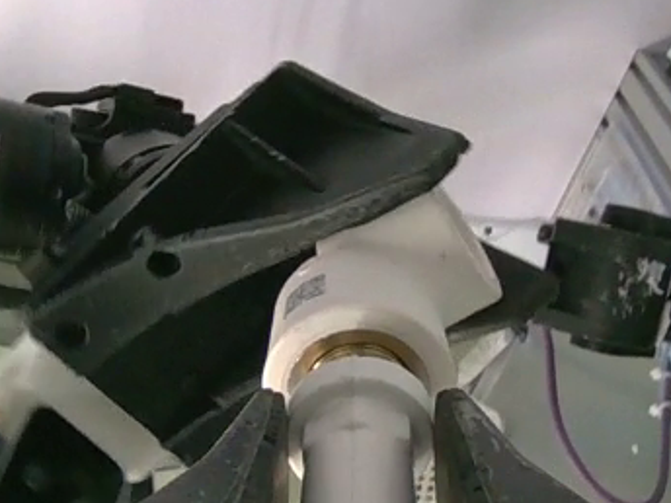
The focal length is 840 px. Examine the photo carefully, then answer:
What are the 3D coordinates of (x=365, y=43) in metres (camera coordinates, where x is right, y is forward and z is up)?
(0.028, 0.758, 0.184)

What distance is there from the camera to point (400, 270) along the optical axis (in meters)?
0.176

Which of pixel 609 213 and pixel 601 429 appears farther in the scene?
pixel 601 429

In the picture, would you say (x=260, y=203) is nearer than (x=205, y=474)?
No

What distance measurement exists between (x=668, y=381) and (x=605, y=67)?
0.316 m

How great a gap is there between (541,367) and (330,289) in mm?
702

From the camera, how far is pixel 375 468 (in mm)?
124

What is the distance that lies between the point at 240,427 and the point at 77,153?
204 millimetres

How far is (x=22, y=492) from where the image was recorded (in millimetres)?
238

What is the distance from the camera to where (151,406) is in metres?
0.242

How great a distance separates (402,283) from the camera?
6.59 inches

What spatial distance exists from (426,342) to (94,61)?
0.673 meters

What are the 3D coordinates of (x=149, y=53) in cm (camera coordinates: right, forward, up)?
(-16.3, 75.8, 17.4)

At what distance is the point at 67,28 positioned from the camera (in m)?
0.743

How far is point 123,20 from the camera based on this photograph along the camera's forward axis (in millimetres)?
739

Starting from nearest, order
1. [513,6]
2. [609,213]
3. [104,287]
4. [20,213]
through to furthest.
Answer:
[104,287] → [20,213] → [609,213] → [513,6]

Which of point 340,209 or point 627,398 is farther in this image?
point 627,398

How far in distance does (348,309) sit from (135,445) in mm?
122

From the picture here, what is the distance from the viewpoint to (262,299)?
239 millimetres

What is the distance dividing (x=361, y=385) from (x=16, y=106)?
20.5 cm

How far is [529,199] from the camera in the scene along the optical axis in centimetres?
86.5

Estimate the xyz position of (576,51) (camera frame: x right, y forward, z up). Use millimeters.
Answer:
(221, 768, 182)

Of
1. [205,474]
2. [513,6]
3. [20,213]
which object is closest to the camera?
[205,474]
